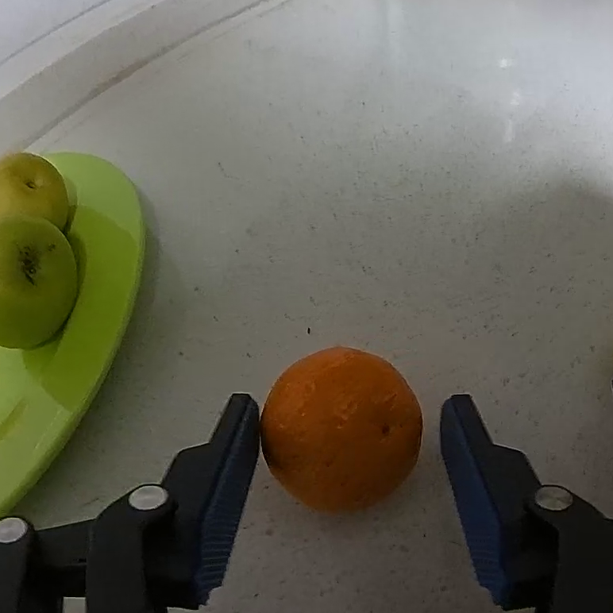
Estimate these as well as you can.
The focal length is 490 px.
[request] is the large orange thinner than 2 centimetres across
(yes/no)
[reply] No.
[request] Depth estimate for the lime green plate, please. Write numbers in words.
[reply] Fifteen centimetres.
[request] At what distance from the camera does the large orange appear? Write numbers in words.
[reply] Ten centimetres.
